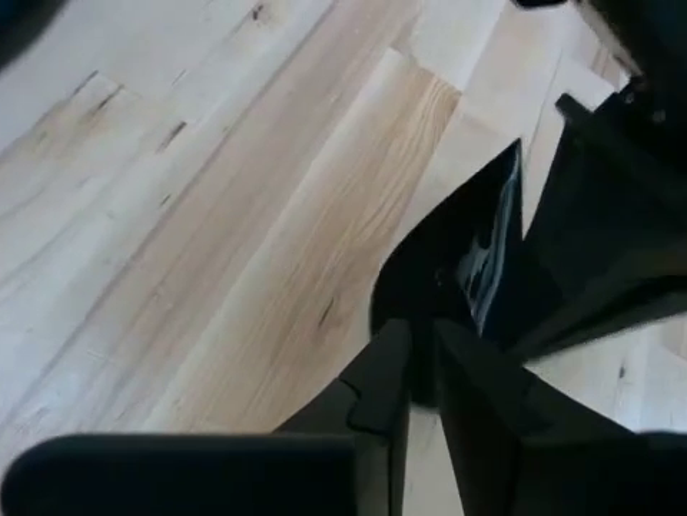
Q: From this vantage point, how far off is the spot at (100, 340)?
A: The spot at (100, 340) sits about 150 mm away.
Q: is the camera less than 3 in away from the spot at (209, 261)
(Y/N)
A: N
